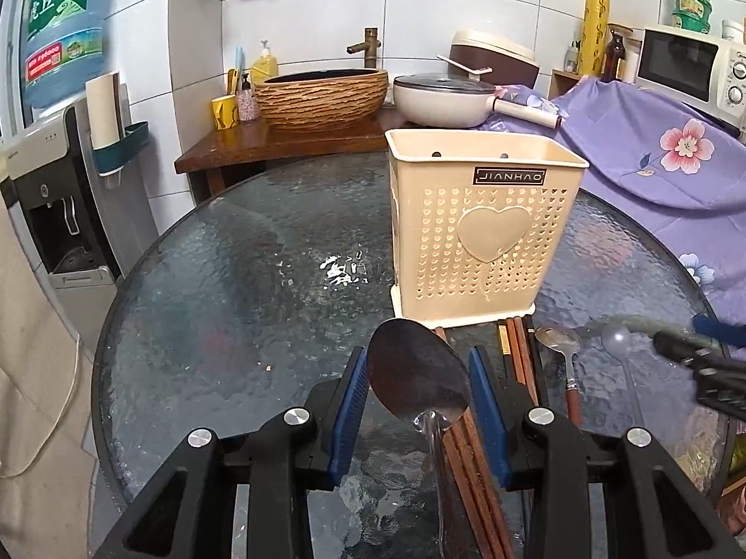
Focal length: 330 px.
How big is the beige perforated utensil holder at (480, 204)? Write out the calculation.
Actual size ≈ 16.5 cm
Edge pixels: (487, 131), (487, 321)
Apparent size = 321 − 131 = 190 px
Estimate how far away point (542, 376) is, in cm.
24.5
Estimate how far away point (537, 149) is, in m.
0.264
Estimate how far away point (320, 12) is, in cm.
86.0
